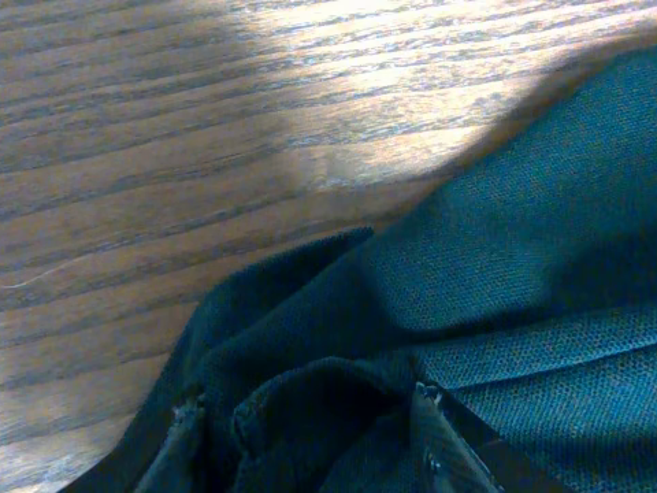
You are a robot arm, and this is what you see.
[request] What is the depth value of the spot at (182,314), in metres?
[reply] 0.112
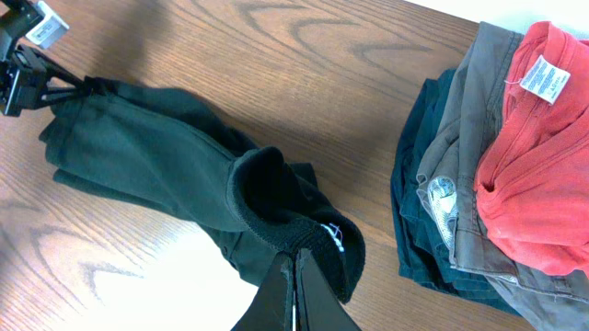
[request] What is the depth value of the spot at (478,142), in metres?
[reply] 0.298
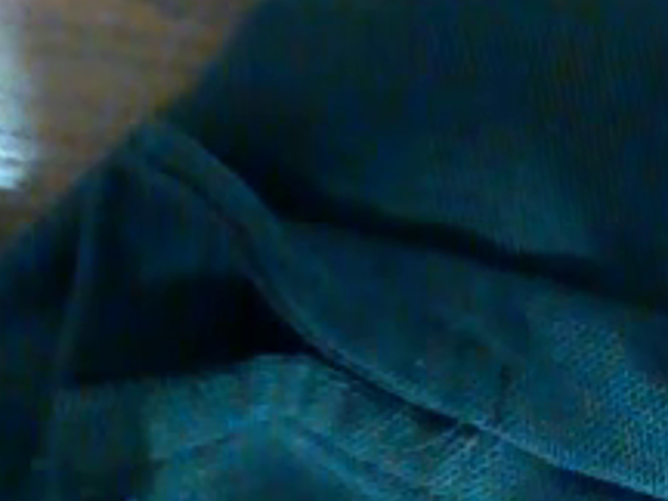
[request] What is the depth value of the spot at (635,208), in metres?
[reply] 0.116
